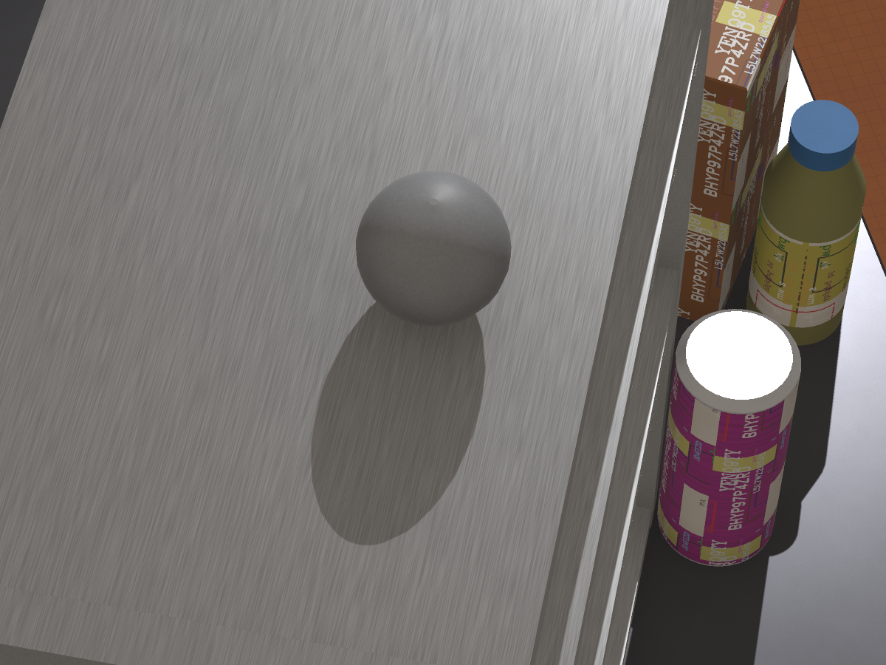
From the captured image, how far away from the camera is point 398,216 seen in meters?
0.81

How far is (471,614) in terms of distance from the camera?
786 millimetres

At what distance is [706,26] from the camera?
1173 mm

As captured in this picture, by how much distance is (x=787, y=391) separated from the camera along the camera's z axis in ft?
4.42

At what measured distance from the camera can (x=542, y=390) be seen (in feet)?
2.70

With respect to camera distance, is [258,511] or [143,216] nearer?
[258,511]

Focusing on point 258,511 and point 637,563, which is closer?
point 258,511

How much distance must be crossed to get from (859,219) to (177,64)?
0.63 meters

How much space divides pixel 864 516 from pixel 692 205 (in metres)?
0.16

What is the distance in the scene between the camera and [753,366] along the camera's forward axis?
1.35 meters

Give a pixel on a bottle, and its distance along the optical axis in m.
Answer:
(808, 224), 1.441 m

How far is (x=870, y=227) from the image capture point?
2577 millimetres

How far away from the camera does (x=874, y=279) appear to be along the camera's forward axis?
1541mm

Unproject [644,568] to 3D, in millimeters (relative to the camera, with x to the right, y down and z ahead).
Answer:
(91, 106, 1450)

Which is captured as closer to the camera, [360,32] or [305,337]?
[305,337]

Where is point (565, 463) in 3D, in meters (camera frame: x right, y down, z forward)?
(0.031, 0.033, 0.811)

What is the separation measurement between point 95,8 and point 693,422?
1.723 feet

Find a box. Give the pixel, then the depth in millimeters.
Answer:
[735,143], 1409 millimeters

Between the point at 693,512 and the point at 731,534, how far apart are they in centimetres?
2.2
